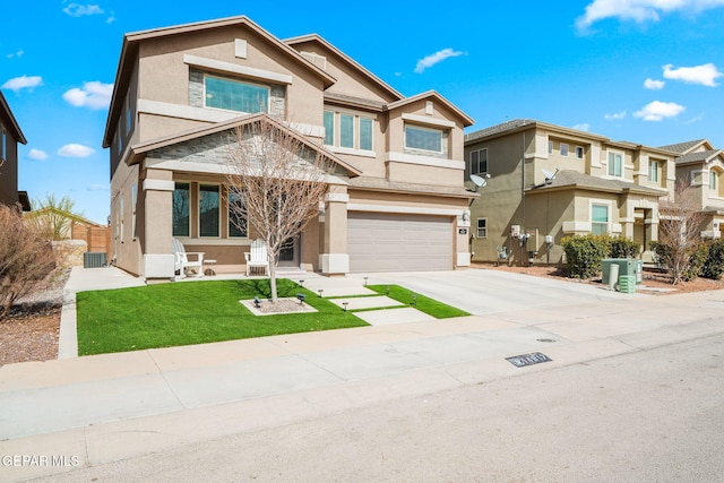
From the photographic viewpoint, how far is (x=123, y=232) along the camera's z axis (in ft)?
64.4

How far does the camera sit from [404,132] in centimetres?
2036

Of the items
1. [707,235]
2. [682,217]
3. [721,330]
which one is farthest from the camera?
[707,235]

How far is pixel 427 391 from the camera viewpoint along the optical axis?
251 inches

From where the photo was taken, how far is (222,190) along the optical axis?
1656 cm

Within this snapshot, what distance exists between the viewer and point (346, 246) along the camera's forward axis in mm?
17094

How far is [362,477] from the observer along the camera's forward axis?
3.98 metres

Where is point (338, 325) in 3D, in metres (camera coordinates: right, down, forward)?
(-0.51, 1.83, 10.44)

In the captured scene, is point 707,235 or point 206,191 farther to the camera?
point 707,235

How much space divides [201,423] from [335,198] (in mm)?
11626

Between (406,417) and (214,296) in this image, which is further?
(214,296)

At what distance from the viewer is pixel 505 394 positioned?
627 cm

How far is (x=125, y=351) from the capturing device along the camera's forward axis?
318 inches

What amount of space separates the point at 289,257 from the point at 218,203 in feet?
10.3

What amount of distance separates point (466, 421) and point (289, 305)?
23.1 feet

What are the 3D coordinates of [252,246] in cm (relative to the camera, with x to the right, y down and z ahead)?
(-364, 15, 1597)

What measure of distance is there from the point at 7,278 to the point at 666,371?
11.5 meters

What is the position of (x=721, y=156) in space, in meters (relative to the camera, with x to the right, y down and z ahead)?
(24.97, -5.90, 33.25)

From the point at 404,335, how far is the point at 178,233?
379 inches

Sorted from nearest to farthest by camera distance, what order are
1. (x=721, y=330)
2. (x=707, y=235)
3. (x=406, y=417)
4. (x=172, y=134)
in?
(x=406, y=417) < (x=721, y=330) < (x=172, y=134) < (x=707, y=235)

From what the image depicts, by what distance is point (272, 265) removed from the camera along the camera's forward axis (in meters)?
11.6

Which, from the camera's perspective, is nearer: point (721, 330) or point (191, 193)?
point (721, 330)

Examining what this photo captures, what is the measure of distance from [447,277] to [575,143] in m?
13.4
